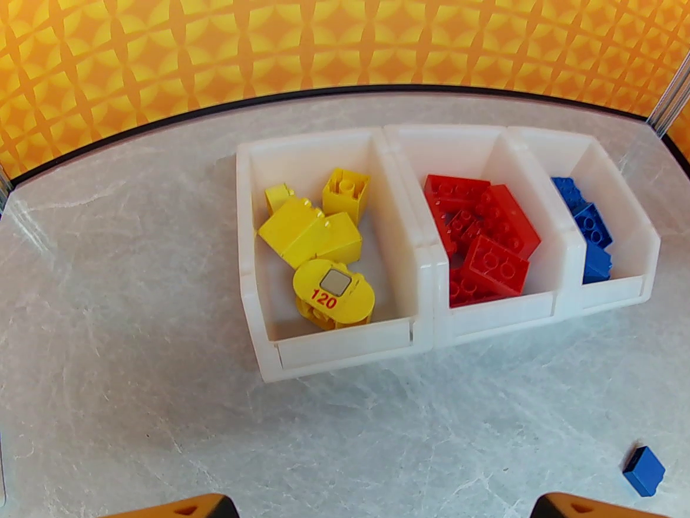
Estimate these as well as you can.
Q: How far does the hand need to go straight ahead to be even with the blue lego seen at x=644, y=472, in centimetres? Number only.
A: 10
Q: What advance is still needed to bring the fingertips level with the yellow brick seen at x=296, y=229, in centimetres? Number only.
A: 21
Q: What's the distance from my viewpoint to the yellow lego seen at x=333, y=297, in centimetres? Number only.
A: 28
Q: how much to move the arm left or right and up or down so it lines up with the yellow brick seen at x=296, y=229
In centimetres, please. Number only. Positive means right and down.
A: -4, -1
Q: Hey, is the hand aimed at the yellow lego seen at x=333, y=297 to within about 1 centimeter? Reply YES or NO.
A: NO
